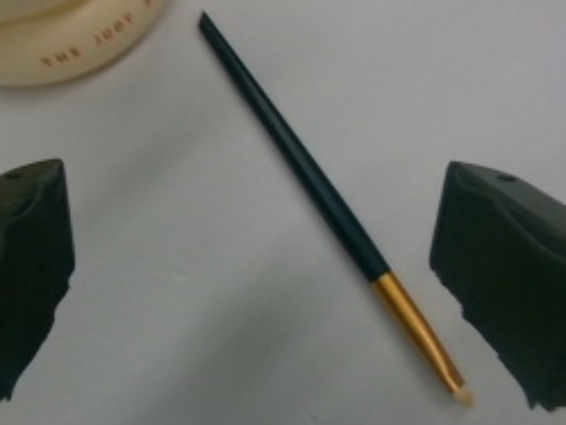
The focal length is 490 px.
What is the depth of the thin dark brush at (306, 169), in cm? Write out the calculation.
Real span ~ 15.1 cm
Opposite edges: (200, 17), (469, 403)
Apparent span = sqrt((469 - 200)**2 + (403 - 17)**2) = 470 px
Depth = focal length * real span / apparent span = 490 * 15.1 / 470 = 15.7 cm
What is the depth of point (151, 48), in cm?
17.8
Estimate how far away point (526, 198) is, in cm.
8.4
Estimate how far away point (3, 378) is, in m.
0.074
